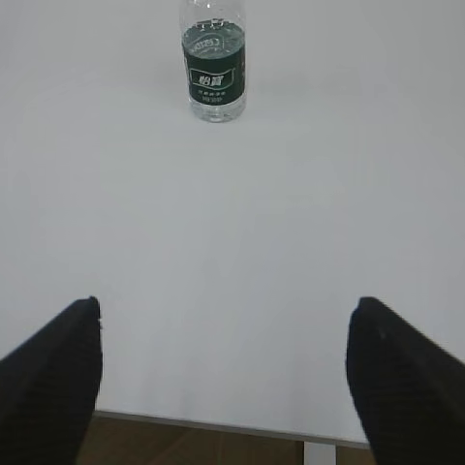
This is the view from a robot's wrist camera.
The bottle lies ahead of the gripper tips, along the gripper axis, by 13.6 inches.
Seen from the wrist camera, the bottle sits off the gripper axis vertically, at 2.1 inches up.
